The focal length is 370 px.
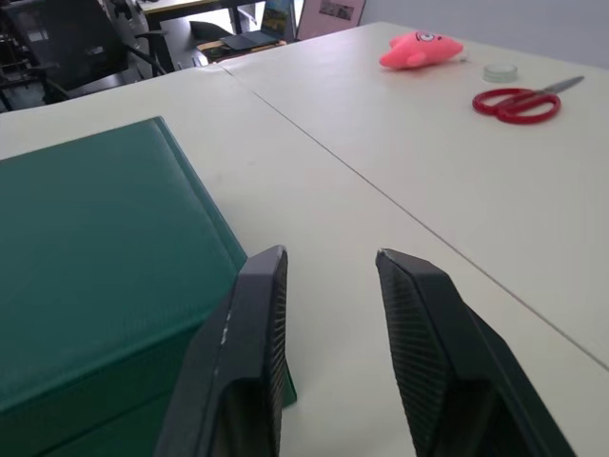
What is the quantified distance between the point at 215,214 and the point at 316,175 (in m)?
0.190

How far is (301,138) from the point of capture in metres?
0.424

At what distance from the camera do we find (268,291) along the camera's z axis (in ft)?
0.233

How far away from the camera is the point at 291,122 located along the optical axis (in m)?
0.467

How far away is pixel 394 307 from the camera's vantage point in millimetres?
85

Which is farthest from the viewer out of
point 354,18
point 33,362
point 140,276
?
point 354,18

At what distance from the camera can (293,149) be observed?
1.328 feet

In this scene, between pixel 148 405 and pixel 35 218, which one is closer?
pixel 148 405

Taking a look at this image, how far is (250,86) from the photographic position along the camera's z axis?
23.61 inches

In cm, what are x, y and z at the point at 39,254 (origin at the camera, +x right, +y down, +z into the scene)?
(-11.9, 1.1, 16.8)

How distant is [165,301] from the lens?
0.440ft

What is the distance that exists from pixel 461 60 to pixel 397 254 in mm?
583

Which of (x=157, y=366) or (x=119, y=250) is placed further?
(x=119, y=250)

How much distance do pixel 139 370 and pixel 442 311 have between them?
10.4cm

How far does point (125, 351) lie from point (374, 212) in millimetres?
223

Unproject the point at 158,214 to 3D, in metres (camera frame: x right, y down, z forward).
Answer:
(-0.071, -0.008, 0.183)

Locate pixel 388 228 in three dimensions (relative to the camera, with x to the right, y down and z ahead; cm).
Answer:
(6.5, -0.1, 28.4)

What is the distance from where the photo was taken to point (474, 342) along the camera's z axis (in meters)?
0.063

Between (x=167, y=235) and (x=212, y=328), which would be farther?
(x=167, y=235)

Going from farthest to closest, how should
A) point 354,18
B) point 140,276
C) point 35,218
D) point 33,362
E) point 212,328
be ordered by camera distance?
point 354,18 > point 35,218 > point 140,276 > point 33,362 > point 212,328

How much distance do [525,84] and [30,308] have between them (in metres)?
0.545

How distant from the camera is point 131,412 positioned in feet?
0.446

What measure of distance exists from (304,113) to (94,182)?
316mm
